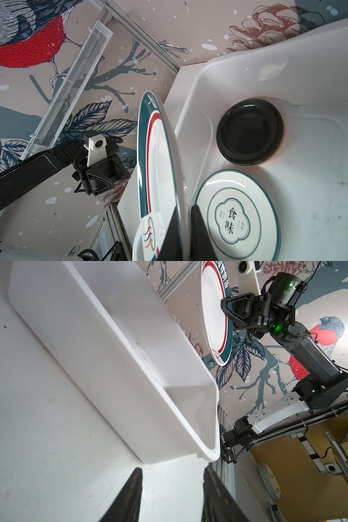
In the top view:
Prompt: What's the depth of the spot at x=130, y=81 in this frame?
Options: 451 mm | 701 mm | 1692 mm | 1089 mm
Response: 701 mm

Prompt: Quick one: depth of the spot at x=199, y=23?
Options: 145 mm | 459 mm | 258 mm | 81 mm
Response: 459 mm

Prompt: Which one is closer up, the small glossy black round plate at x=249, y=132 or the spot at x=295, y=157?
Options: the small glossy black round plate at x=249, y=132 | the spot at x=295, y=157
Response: the spot at x=295, y=157

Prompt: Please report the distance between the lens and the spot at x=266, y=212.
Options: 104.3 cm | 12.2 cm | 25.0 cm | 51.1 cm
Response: 25.0 cm

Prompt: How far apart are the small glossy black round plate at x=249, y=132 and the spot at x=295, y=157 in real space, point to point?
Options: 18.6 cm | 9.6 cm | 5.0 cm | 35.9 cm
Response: 9.6 cm

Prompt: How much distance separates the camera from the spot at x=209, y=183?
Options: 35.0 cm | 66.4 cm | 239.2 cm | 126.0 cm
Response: 35.0 cm

